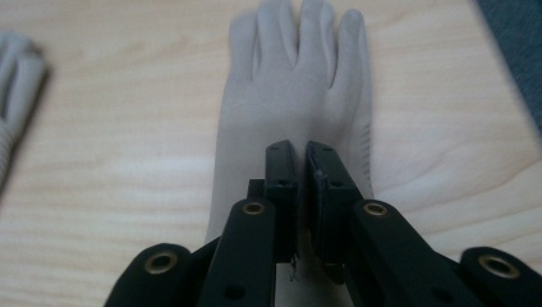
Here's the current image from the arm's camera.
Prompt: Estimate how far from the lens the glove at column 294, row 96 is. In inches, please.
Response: 4.9

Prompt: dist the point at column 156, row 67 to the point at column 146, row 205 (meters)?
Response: 0.098

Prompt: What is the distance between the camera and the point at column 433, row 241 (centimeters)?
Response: 11.6

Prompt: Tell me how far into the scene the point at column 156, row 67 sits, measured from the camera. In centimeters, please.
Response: 19.0

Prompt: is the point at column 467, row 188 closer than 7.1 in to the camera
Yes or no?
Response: Yes

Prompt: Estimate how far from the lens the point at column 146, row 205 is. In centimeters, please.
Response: 14.4

